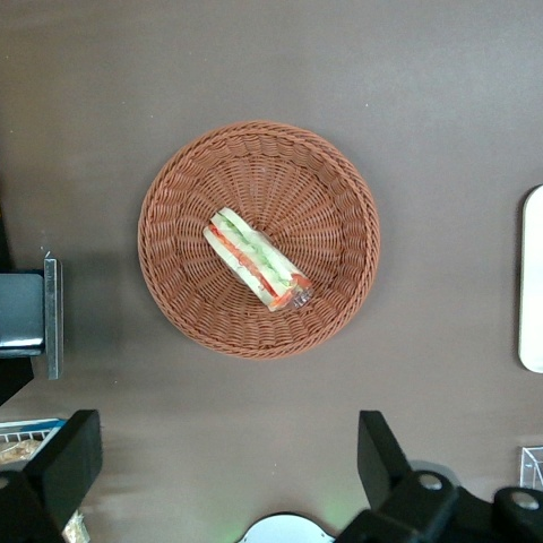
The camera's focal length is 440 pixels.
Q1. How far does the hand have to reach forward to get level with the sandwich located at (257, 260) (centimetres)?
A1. 34.1 cm along the approach axis.

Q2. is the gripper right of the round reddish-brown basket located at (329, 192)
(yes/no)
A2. no

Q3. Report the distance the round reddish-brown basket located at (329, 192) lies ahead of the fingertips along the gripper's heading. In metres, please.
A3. About 0.407 m along the axis.

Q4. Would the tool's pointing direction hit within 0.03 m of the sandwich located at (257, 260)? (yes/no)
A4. yes

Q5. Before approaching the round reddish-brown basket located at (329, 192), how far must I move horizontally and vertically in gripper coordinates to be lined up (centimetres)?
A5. Go 9.5 cm right and 9.2 cm up.

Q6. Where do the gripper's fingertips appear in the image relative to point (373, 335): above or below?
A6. The gripper's fingertips appear below point (373, 335) in the image.

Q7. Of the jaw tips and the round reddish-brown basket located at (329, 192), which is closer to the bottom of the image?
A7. The jaw tips are nearer the bottom of the image than the round reddish-brown basket located at (329, 192).

